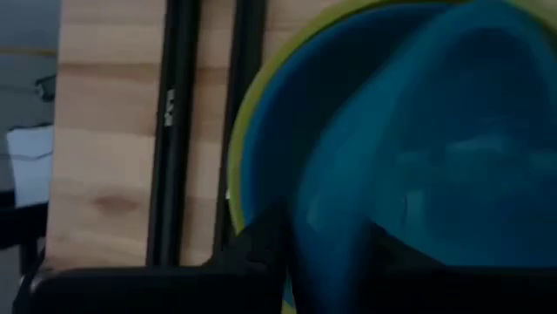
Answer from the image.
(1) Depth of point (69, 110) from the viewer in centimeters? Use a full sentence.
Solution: Point (69, 110) sits 25 centimetres from the camera.
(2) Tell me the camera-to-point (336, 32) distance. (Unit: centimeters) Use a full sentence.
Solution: Relative to the camera, point (336, 32) sits at a depth of 14 centimetres.
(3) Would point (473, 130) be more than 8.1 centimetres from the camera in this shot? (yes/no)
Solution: yes
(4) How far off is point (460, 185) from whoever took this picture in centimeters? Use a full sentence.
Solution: Relative to the camera, point (460, 185) sits at a depth of 15 centimetres.
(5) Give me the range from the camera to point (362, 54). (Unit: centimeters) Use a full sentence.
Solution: From where the picture was taken, point (362, 54) is about 14 centimetres away.
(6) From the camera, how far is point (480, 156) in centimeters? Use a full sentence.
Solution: Point (480, 156) appears at a camera distance of 15 centimetres.
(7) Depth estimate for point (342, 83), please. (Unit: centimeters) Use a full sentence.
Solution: Along the camera's viewing axis, point (342, 83) is 15 centimetres out.
